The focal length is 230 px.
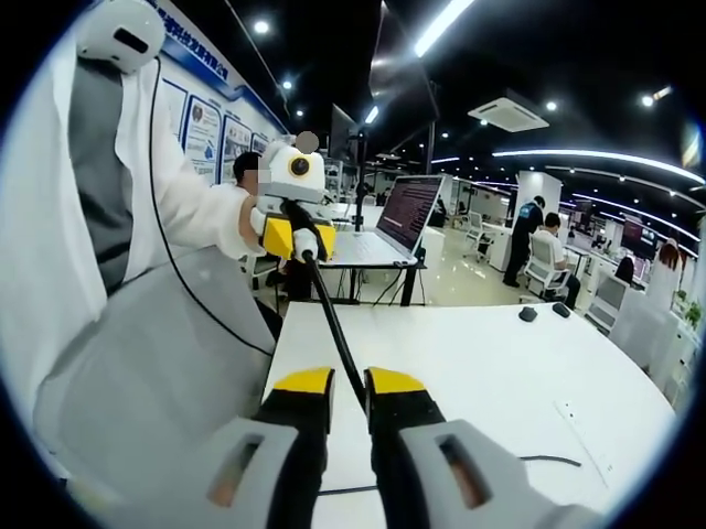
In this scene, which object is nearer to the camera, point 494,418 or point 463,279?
point 494,418

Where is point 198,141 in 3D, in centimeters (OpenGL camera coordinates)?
(-151.3, 122.0, -167.2)

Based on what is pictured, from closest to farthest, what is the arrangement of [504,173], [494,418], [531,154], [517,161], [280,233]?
[280,233]
[494,418]
[531,154]
[517,161]
[504,173]

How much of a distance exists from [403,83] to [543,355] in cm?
82.9

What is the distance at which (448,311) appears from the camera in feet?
2.208

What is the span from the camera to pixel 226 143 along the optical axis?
2246 millimetres

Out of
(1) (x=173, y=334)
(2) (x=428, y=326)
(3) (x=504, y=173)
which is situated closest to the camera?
(1) (x=173, y=334)

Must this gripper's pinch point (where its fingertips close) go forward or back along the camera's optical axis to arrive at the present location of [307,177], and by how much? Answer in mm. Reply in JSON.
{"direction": "forward", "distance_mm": 121}

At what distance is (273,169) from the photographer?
0.229 metres

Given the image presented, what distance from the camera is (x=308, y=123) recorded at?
4.441 m

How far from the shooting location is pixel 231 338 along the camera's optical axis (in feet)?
1.141

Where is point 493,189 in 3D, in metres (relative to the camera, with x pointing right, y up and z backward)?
(3.786, 2.061, -5.172)

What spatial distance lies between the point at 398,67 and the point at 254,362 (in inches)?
30.57

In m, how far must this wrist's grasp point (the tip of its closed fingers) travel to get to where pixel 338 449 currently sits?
0.235

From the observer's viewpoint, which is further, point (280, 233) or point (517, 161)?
point (517, 161)

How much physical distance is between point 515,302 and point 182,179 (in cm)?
337.9

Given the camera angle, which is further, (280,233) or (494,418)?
(494,418)

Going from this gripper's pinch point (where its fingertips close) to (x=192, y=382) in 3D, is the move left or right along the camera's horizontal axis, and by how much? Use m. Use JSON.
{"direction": "left", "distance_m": 0.226}

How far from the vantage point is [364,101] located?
3.509 metres

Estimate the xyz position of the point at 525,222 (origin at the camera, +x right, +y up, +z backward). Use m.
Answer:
(2.537, 0.641, -2.678)

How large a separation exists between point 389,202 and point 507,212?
5.969m

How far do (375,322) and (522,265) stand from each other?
339.5 cm

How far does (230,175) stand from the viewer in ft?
8.218

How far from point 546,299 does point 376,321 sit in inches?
113.94

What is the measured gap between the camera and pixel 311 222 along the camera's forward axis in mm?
221

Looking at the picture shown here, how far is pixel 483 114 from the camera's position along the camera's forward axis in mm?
2457

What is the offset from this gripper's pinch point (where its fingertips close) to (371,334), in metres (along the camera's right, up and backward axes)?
(0.041, -0.103, -0.414)
